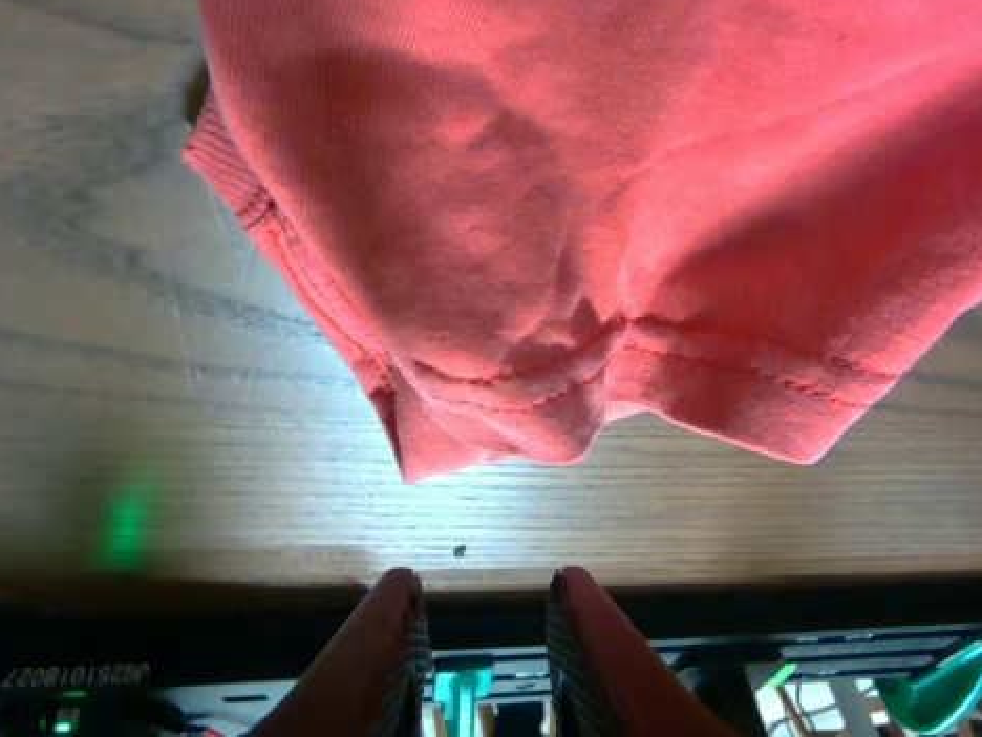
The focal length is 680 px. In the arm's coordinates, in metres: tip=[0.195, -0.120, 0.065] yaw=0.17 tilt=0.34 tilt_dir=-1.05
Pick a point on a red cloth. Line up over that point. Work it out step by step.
Red cloth: pixel (615, 200)
Going straight down, the gripper lands at: (452, 361)
Offset right in the image: about 0.033 m
Offset up in the image: about 0.022 m
Image right, in the arm's axes = (cos(yaw), sin(yaw)) = (cos(0.17), sin(0.17)) = (0.986, 0.169)
Image up, in the arm's axes = (-sin(yaw), cos(yaw)) = (-0.169, 0.986)
Move = offset right * image right + offset up * image up = 0.033 * (0.986, 0.169) + 0.022 * (-0.169, 0.986) = (0.029, 0.027) m
Target = tip + move = (0.195, -0.120) + (0.029, 0.027) = (0.224, -0.093) m
Length of the move = sqrt(0.029^2 + 0.027^2) = 0.040 m
Lined up before moving (within 0.02 m)? 0.040 >= 0.02, so no
